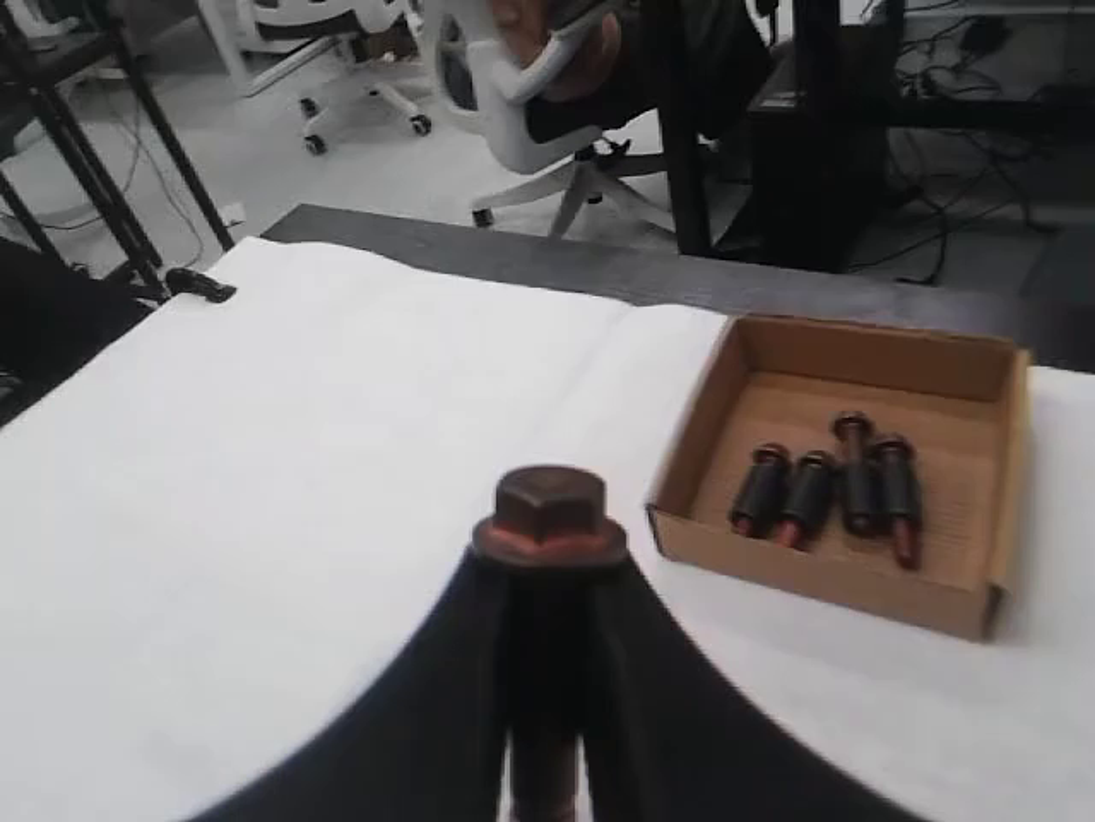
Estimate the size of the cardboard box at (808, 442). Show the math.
Real size ≈ 15.7 cm
Endpoints: (687, 411), (1016, 497)
Apparent size = √((1016 - 687)² + (497 - 411)²) = 340 px
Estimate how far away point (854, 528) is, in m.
0.410
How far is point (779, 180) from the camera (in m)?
1.642
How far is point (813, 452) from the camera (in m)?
0.442
